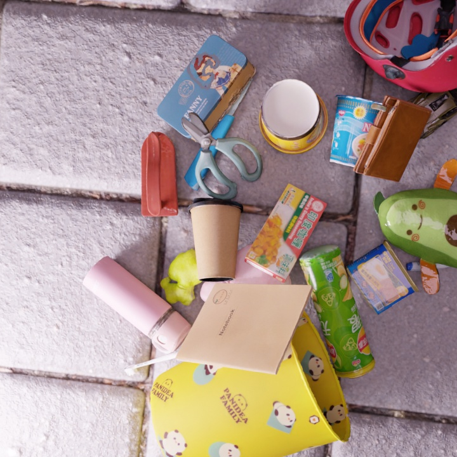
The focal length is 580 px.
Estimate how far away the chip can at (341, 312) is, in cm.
97.3
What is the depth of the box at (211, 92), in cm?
98.9
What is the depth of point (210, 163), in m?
0.968
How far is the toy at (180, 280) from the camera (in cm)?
101.8
